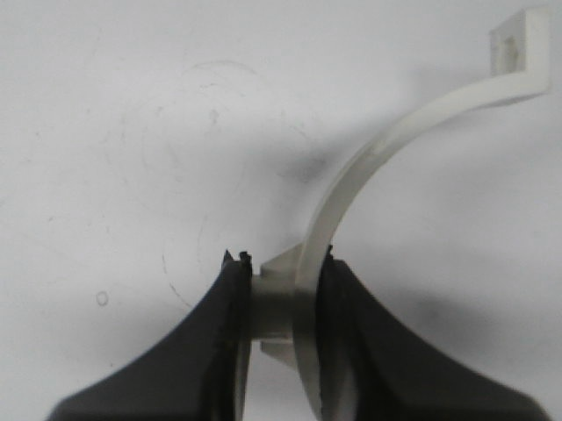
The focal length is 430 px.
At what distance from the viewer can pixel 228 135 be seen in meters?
0.172

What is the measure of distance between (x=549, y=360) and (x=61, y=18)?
23.6cm

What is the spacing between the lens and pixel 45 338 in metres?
0.172

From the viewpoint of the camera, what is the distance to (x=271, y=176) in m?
0.172

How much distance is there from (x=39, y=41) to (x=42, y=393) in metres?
0.140

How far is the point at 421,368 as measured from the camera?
0.227 feet

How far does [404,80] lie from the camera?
171 millimetres

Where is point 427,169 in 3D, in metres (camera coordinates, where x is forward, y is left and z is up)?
(0.171, -0.058, 0.008)

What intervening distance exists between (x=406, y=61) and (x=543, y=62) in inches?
2.50

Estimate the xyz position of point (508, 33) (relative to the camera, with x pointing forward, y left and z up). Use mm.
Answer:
(121, -63, 44)

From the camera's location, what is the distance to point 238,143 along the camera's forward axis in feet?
0.564

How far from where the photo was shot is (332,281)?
10.8 centimetres

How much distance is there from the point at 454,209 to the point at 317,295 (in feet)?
0.270

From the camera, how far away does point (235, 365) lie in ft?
0.296

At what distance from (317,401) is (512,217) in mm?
107

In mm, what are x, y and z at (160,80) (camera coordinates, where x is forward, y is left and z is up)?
(173, 48, 44)

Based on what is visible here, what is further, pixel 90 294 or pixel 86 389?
pixel 90 294

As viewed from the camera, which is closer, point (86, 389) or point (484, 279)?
point (86, 389)

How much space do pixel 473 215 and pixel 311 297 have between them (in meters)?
0.089

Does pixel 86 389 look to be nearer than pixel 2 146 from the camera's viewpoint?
Yes

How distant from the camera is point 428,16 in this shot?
171 millimetres
